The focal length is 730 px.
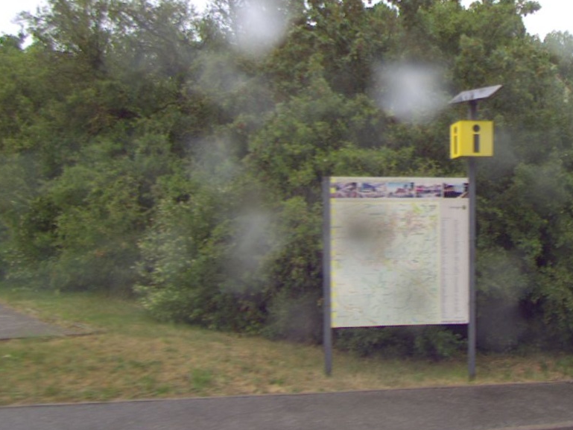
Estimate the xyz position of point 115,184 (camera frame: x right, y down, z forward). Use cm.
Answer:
(-290, -49, 1309)

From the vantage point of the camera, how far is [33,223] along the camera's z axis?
16745 mm

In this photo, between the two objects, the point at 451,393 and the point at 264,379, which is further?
the point at 451,393

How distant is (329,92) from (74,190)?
613 centimetres

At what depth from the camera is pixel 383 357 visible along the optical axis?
28.3 ft

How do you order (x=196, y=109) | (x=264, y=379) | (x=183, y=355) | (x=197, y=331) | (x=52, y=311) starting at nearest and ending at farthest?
(x=264, y=379)
(x=183, y=355)
(x=197, y=331)
(x=52, y=311)
(x=196, y=109)

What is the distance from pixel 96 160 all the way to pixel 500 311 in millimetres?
7853

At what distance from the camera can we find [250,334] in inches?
354

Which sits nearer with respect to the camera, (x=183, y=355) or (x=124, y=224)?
(x=183, y=355)

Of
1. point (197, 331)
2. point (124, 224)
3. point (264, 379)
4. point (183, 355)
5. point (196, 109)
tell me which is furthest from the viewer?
point (196, 109)

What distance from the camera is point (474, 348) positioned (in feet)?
29.4

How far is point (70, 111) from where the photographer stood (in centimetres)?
1796

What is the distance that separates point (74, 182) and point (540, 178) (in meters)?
8.72

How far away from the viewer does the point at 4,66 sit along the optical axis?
1768 cm

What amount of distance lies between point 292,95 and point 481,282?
13.4 ft

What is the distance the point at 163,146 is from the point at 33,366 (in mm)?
7676

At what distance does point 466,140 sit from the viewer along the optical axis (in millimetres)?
7516

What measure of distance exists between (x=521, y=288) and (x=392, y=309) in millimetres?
2477

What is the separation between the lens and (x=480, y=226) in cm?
879

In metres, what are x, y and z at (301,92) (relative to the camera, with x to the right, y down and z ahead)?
(0.24, -1.65, 10.48)

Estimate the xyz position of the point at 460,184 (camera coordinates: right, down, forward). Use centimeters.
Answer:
(187, -31, 769)

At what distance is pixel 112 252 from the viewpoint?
42.2ft

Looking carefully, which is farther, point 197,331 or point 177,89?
point 177,89
